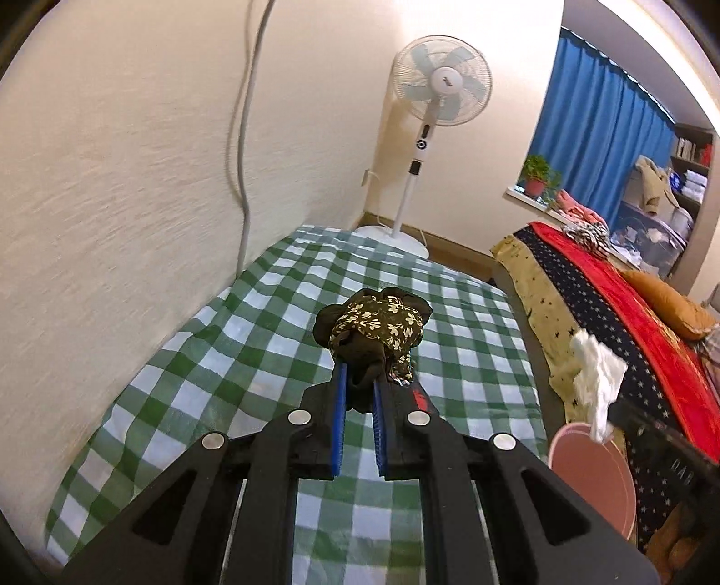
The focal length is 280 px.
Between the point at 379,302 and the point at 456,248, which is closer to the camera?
the point at 379,302

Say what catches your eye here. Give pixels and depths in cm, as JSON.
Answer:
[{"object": "floral brown scrunchie-like wad", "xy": [375, 328], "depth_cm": 12.0}]

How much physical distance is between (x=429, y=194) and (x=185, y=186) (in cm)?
143.0

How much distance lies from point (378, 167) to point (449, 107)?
551 mm

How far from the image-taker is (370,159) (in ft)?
3.972

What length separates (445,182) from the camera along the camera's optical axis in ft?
4.614

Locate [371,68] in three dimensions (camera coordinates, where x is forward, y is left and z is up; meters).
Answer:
(0.630, -0.033, 0.660)

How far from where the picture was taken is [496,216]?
4.788 feet

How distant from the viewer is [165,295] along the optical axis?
0.240 metres

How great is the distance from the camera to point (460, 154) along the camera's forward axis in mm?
1306

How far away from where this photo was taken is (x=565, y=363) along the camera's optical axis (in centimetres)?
52.1

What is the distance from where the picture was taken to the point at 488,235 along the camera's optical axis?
1.529 m

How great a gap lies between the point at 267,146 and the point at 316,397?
361 mm

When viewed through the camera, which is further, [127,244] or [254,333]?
[254,333]

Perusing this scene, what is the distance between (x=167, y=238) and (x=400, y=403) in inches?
10.02

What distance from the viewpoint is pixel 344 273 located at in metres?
0.480

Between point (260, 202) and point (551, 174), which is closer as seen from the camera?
point (260, 202)

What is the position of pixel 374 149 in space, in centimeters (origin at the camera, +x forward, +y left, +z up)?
(121.8, -6.9, 68.0)
